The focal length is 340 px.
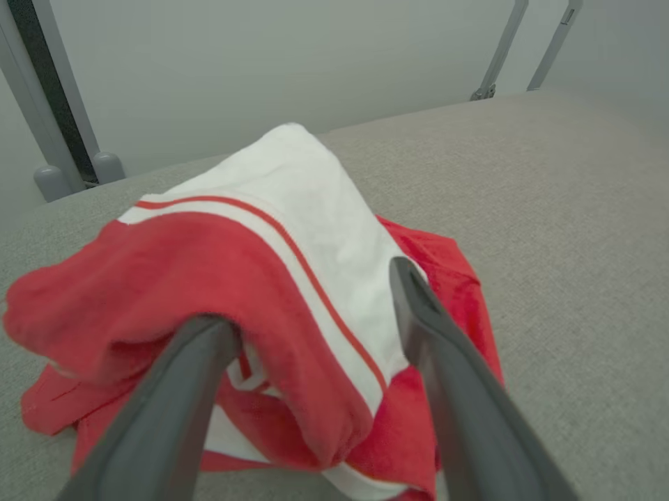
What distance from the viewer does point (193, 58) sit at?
506 millimetres

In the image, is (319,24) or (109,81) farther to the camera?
(319,24)

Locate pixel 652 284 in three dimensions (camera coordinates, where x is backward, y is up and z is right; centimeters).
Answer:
(-28.2, -2.9, 26.8)

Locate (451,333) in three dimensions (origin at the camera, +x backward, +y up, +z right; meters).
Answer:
(-0.076, -0.018, 0.026)

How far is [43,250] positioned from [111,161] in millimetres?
344

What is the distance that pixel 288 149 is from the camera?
0.163m

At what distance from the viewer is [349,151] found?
377 millimetres

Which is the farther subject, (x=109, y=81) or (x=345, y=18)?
(x=345, y=18)

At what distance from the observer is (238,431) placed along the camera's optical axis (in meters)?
0.130

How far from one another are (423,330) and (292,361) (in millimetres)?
36

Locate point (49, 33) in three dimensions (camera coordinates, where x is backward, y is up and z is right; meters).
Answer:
(-0.385, 0.265, -0.347)

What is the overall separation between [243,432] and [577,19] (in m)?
1.056

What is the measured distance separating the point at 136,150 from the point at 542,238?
58.9 centimetres

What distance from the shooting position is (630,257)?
300mm

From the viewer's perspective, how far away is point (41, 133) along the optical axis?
450 millimetres

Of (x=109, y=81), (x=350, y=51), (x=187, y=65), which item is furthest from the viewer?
(x=350, y=51)

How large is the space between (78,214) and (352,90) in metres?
0.609

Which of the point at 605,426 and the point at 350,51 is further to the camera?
the point at 350,51

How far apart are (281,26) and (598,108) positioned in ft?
1.858

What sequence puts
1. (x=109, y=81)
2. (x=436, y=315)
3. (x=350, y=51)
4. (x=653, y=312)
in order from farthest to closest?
(x=350, y=51) > (x=109, y=81) > (x=653, y=312) > (x=436, y=315)

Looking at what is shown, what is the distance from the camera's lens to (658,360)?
0.231 metres

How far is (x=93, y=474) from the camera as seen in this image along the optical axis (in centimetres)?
5.1

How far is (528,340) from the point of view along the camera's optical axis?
8.83 inches
